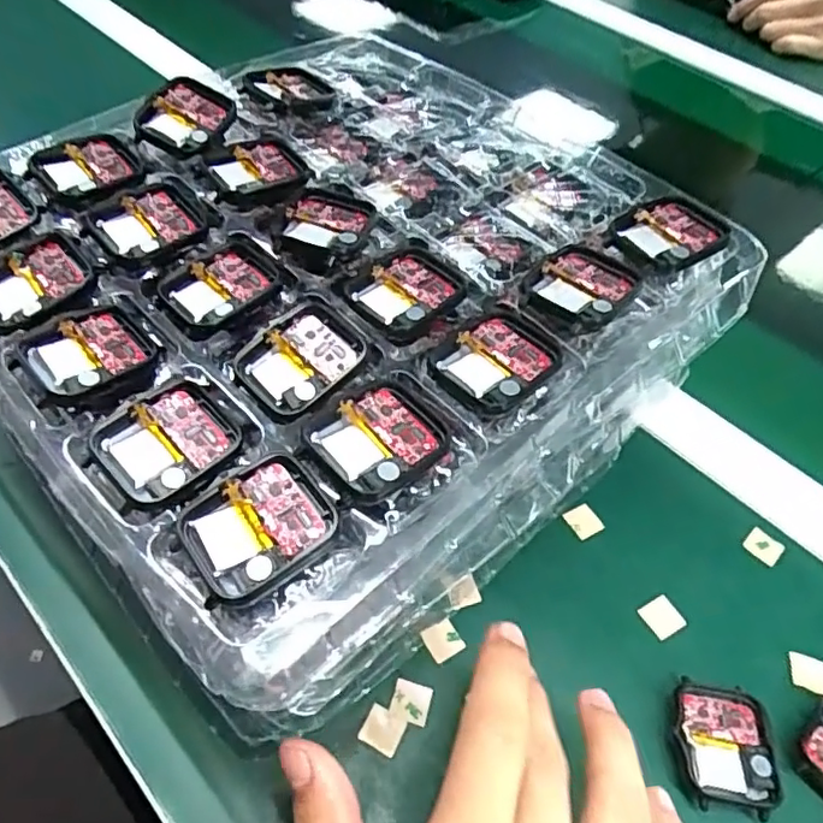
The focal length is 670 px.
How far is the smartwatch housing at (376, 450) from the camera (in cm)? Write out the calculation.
Edges: (334, 479), (425, 403)
True span: about 4.0 cm
Span in the image = sqrt((425 - 334)^2 + (479 - 403)^2) = 119 px
Distance from the camera = focal length * true span / span in the image = 670 * 4.0 / 119 = 22.5 cm
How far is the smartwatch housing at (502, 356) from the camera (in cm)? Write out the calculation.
Edges: (454, 397), (537, 330)
True span: about 4.0 cm
Span in the image = sqrt((537 - 454)^2 + (397 - 330)^2) = 107 px
Distance from the camera = focal length * true span / span in the image = 670 * 4.0 / 107 = 25.0 cm
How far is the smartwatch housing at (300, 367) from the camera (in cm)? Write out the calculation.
Edges: (259, 400), (349, 325)
True span: about 4.3 cm
Span in the image = sqrt((349 - 259)^2 + (400 - 325)^2) = 117 px
Distance from the camera = focal length * true span / span in the image = 670 * 4.3 / 117 = 24.6 cm
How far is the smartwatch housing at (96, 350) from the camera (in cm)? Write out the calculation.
Edges: (35, 392), (149, 336)
True span: about 4.7 cm
Span in the image = sqrt((149 - 35)^2 + (392 - 336)^2) = 127 px
Distance from the camera = focal length * true span / span in the image = 670 * 4.7 / 127 = 24.8 cm
